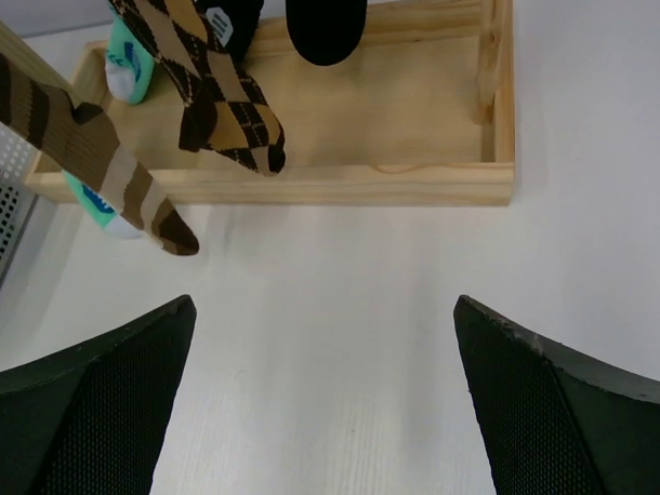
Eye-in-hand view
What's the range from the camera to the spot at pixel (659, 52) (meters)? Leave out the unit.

0.421

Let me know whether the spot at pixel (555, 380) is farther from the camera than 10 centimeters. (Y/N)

N.

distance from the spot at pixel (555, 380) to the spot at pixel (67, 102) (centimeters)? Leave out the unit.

36.1

